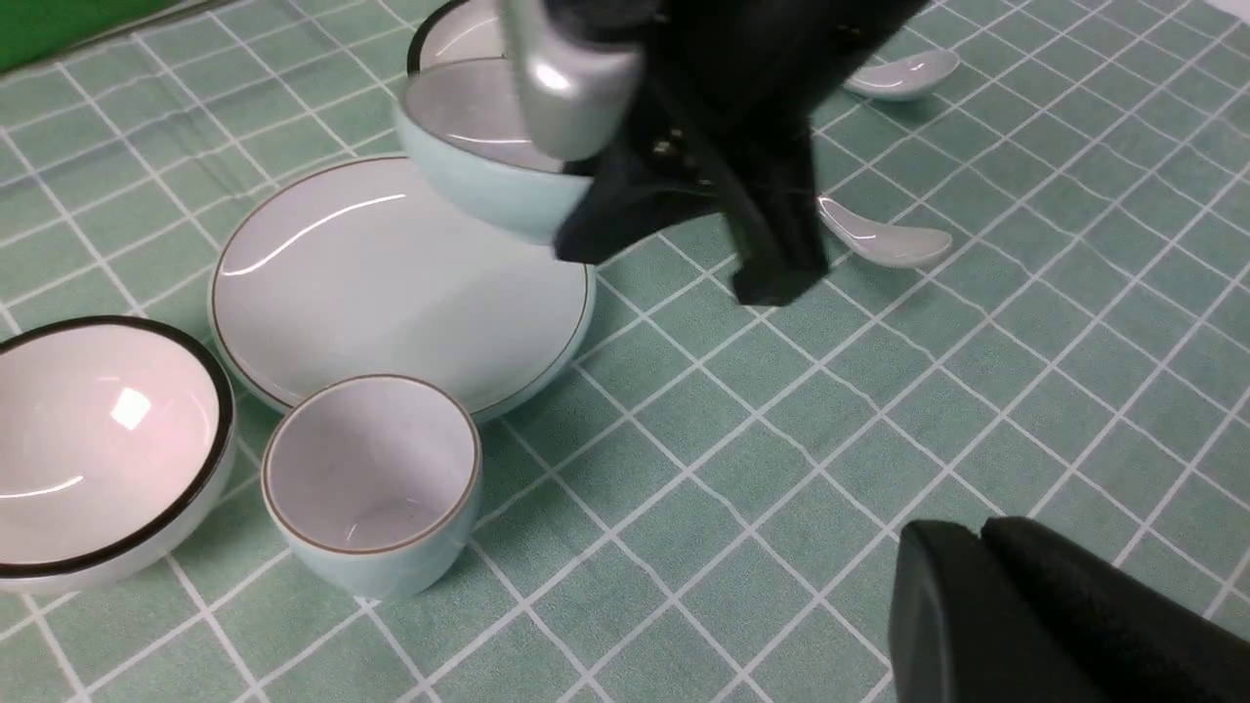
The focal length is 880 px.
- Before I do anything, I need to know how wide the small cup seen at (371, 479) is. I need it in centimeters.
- 7.7 cm
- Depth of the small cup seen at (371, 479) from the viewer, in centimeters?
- 36.4 cm
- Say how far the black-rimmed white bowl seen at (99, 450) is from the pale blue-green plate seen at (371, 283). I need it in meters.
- 0.142 m
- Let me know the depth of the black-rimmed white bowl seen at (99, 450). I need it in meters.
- 0.355 m
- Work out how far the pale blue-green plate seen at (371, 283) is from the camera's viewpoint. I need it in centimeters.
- 44.3 cm
